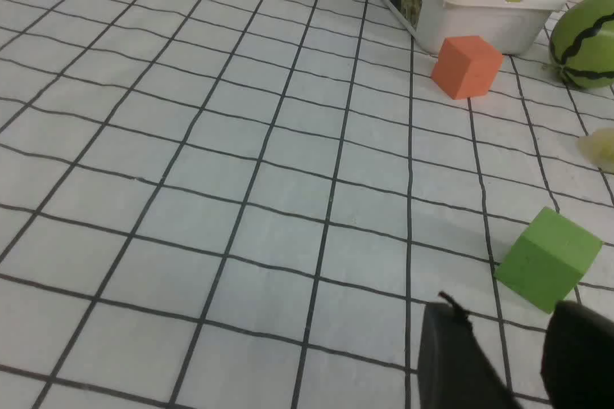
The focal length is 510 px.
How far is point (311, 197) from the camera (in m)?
0.305
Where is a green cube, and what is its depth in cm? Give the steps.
Pixel: (550, 258)
Edge pixels: (522, 297), (574, 223)
Apparent size = √((574 - 522)² + (297 - 223)²) = 90 px
Physical size ≈ 4.7 cm
Depth = focal length · physical size / apparent size = 510 · 4.7 / 90 = 26.6 cm
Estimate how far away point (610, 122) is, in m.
0.440
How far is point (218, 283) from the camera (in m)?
0.248
